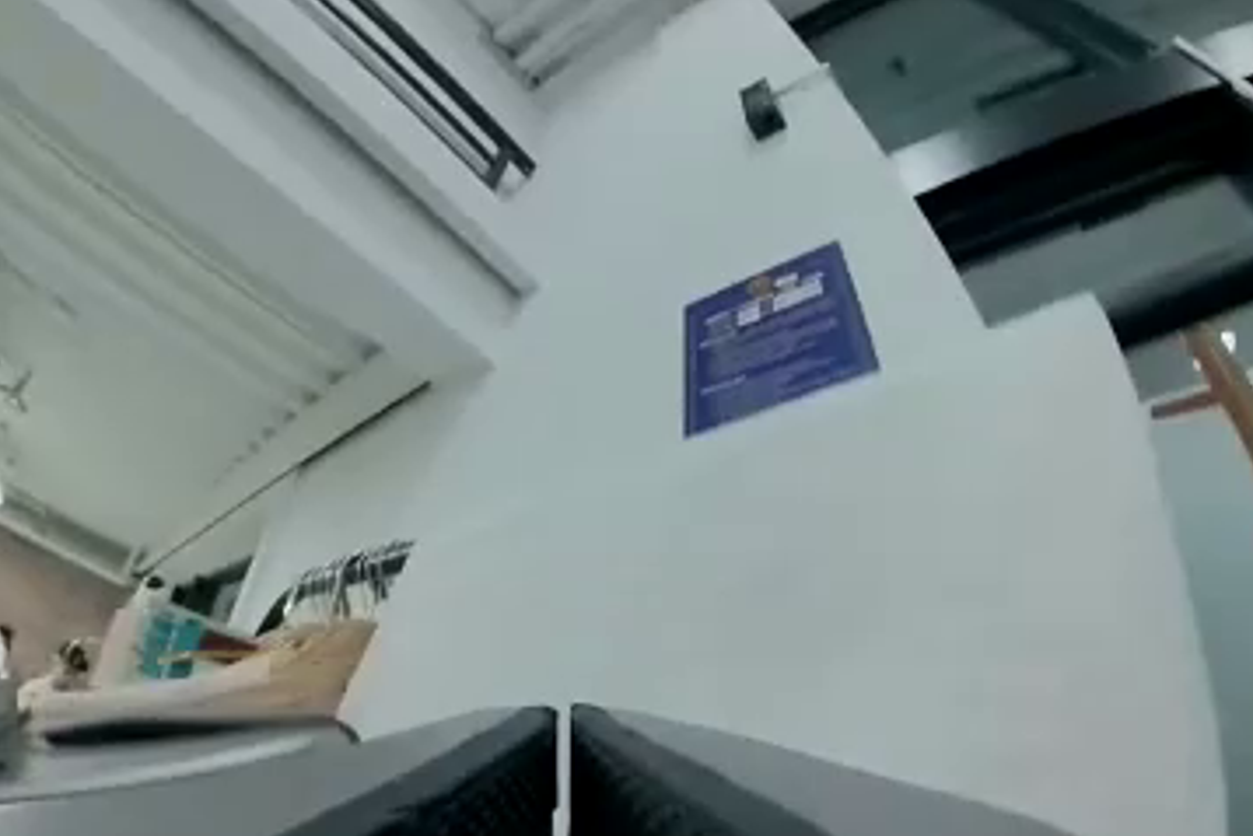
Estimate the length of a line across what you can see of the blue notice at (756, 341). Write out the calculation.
True size ~ 28.7 cm
Edges: (686, 366), (858, 306)
Size in pixels = sqrt((858 - 686)**2 + (366 - 306)**2) = 182 px
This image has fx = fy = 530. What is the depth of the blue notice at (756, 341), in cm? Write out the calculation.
Depth = focal length * true size / size in pixels = 530 * 28.7 / 182 = 83.6 cm
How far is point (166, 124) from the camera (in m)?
0.91
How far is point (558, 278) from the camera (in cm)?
145.1
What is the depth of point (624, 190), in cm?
147.7
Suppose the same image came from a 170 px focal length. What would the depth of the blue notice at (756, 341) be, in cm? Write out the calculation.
Depth = focal length * true size / size in pixels = 170 * 28.7 / 182 = 26.8 cm
